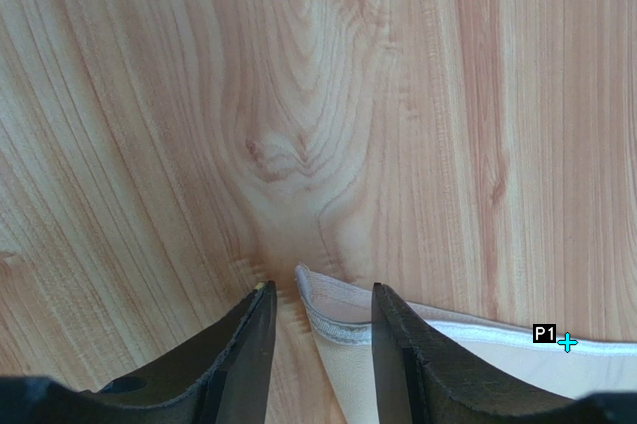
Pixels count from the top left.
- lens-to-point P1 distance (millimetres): 254
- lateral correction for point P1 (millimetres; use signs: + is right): 130
